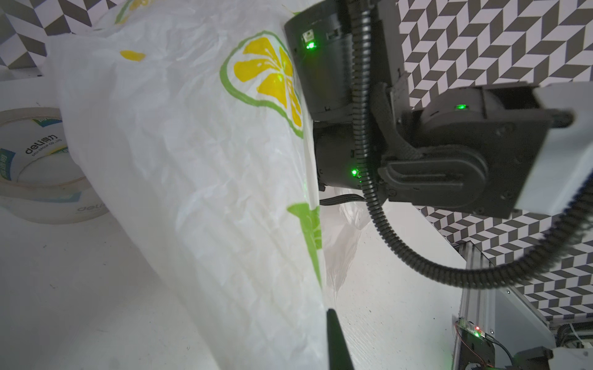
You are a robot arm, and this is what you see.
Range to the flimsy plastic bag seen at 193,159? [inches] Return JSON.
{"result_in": 2.7}

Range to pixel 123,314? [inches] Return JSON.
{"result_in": 8.0}

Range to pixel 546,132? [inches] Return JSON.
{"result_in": 3.9}

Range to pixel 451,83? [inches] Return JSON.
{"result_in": 16.2}

